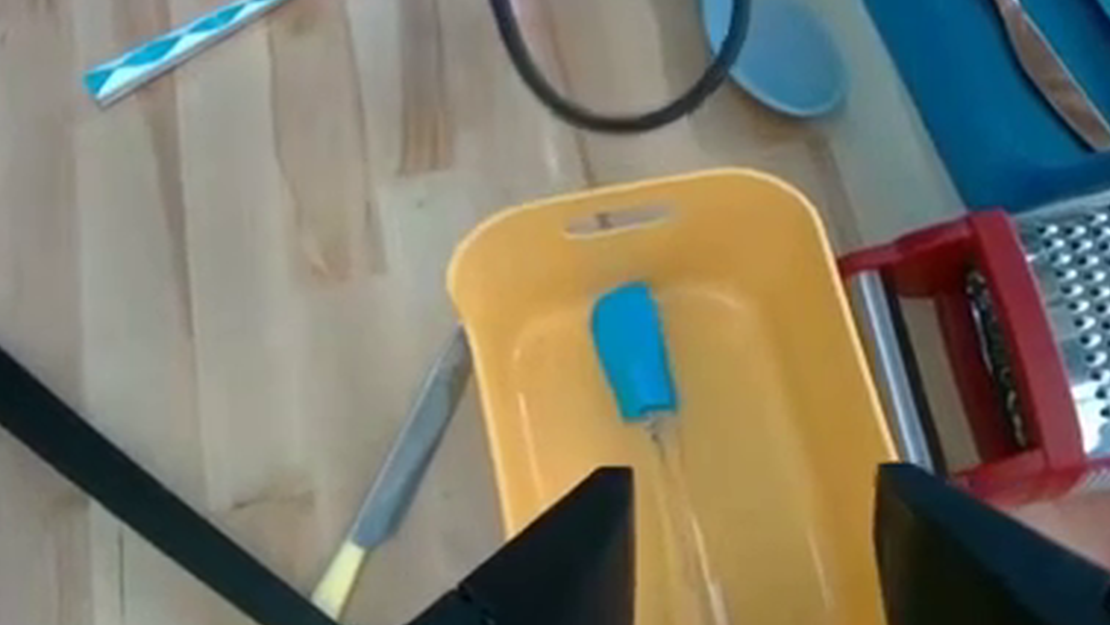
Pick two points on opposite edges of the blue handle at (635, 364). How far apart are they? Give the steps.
Real size ≈ 5.6 cm
Endpoints: (615, 289), (649, 413)
Apparent size = sqrt((649 - 615)^2 + (413 - 289)^2) = 129 px
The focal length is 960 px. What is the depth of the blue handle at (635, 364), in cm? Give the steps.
Depth = focal length * real size / apparent size = 960 * 5.6 / 129 = 41.7 cm
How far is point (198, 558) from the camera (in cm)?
36.8
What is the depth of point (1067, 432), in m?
0.34
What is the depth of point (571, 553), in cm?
8.2
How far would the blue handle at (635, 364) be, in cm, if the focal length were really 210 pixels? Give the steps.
Depth = focal length * real size / apparent size = 210 * 5.6 / 129 = 9.1 cm
